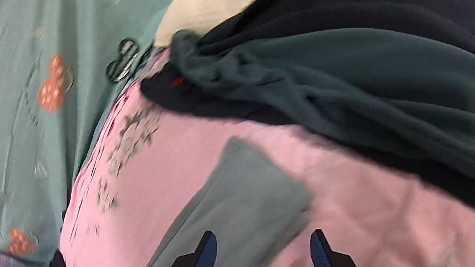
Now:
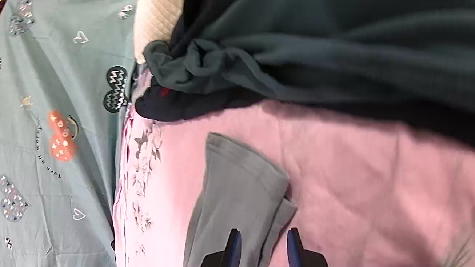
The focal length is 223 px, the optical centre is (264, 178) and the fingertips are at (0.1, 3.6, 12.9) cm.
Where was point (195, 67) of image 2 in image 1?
[232, 71]
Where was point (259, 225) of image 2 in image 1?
[270, 228]
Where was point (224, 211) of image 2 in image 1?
[228, 210]
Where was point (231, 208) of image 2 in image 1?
[237, 209]
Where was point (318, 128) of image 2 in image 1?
[345, 161]
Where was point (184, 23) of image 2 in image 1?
[233, 28]
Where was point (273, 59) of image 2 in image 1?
[323, 95]
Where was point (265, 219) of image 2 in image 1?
[278, 224]
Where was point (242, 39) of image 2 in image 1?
[293, 66]
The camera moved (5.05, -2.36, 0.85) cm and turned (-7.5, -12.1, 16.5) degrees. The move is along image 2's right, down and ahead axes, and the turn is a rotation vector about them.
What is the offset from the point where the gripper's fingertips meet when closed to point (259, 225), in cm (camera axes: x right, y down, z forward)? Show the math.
Match in image 1: (270, 228)
Lens distortion: small
Corrected for the turn = (270, 228) rotated by (7.5, 12.1, -16.5) degrees = (327, 189)
Shift in x = 327 - 259 = 68 px
Pixels from centre = 327 - 264 = 63 px
Depth = (focal length * move right - pixels from centre * move ahead) / shift = (223 * 5.05 - 63 * 0.85) / 68 = (1126.15 - 53.55) / 68 = 1072.6 / 68 = 15.8 cm
Right of the camera = (x - centre x) * depth / focal length = (259 - 264) * 15.8 / 223 = -0.4 cm
Down from the camera = (y - centre y) * depth / focal length = (225 - 178) * 15.8 / 223 = 3.3 cm
From the fingertips = (right, down, depth) - fingertips = (-0.4, 3.3, 15.8) - (0.1, 3.6, 12.9) = (-0.5, -0.3, 2.9) cm
Between the fingers? no
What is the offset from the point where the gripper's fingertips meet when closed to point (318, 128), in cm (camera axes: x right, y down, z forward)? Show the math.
Match in image 1: (345, 161)
Lens distortion: small
Corrected for the turn = (345, 161) rotated by (7.5, 12.1, -16.5) degrees = (392, 95)
Shift in x = 392 - 318 = 74 px
Pixels from centre = 392 - 264 = 128 px
Depth = (focal length * move right - pixels from centre * move ahead) / shift = (223 * 5.05 - 128 * 0.85) / 74 = (1126.15 - 108.8) / 74 = 1017.35 / 74 = 13.7 cm
Right of the camera ≈ 3.5 cm
Down from the camera ≈ -3.2 cm
From the fingertips = (right, down, depth) - fingertips = (3.5, -3.2, 13.7) - (0.1, 3.6, 12.9) = (3.4, -6.8, 0.8) cm
Between the fingers? no
